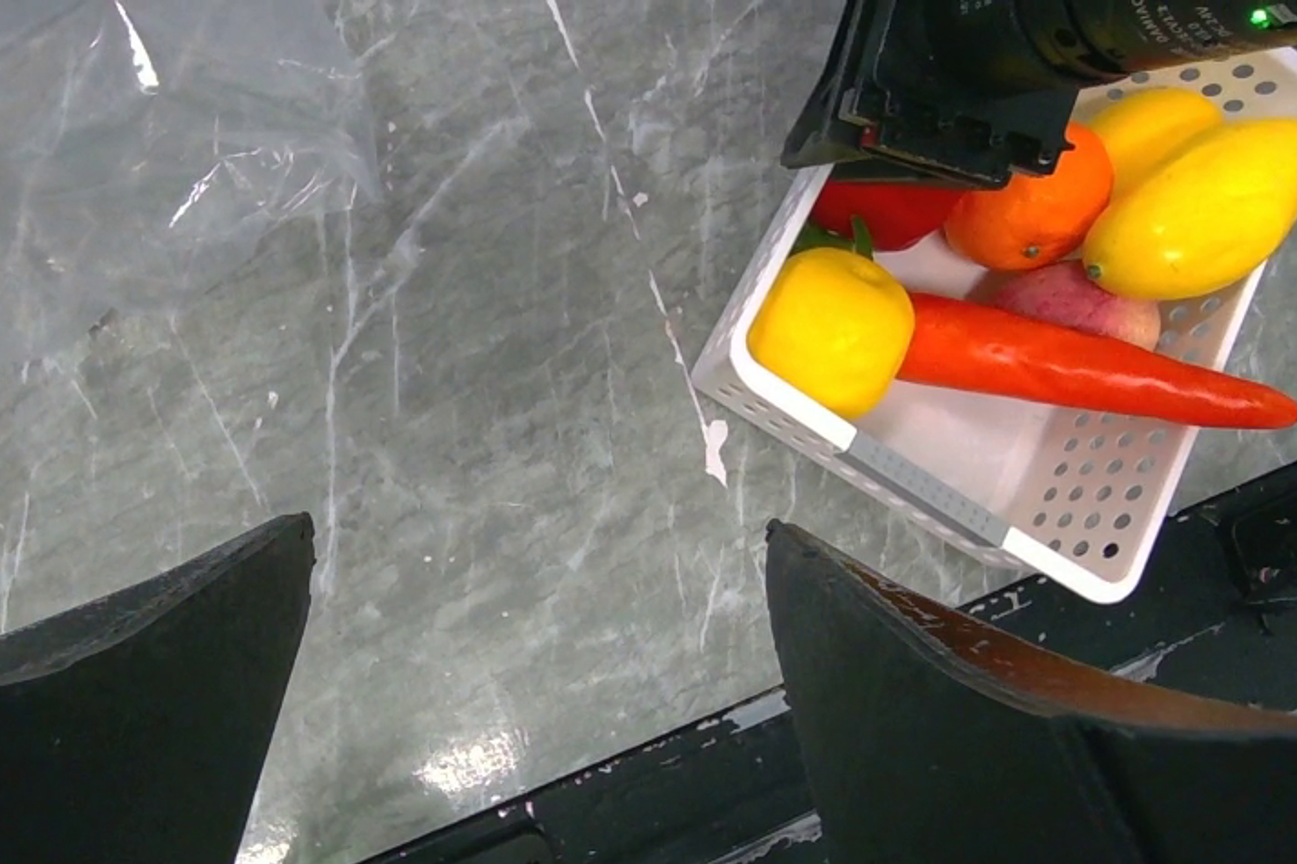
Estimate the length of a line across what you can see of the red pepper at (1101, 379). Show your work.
Physical size ≈ 3.2 cm
Endpoints: (1096, 410), (1108, 338)
Size in the image = √((1108 − 1096)² + (410 − 338)²) = 73 px
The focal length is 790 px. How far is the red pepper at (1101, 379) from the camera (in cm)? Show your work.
Depth = focal length × physical size / size in the image = 790 × 3.2 / 73 = 34.6 cm
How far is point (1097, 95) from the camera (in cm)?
44.4
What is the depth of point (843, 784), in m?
0.107
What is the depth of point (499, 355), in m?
0.381
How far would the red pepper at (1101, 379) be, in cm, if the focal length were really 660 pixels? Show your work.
Depth = focal length × physical size / size in the image = 660 × 3.2 / 73 = 28.9 cm
